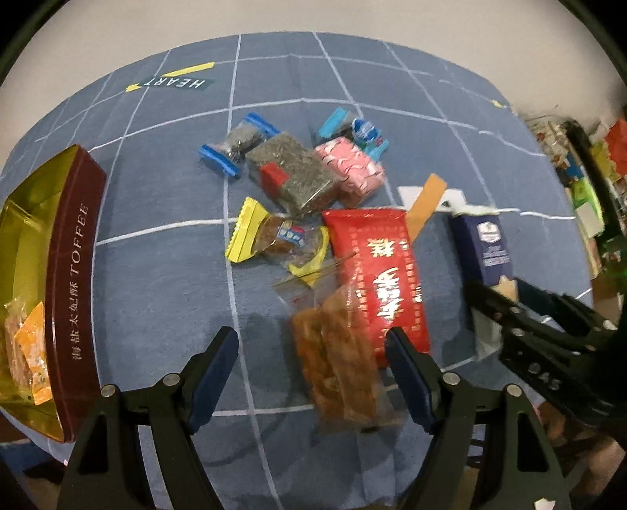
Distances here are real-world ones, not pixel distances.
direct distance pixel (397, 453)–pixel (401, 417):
3.0 cm
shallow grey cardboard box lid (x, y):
not found
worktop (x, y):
(157, 275)
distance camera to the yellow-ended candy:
13.3 cm
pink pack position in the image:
(353, 173)
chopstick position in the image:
no chopstick visible
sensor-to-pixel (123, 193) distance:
15.4 cm
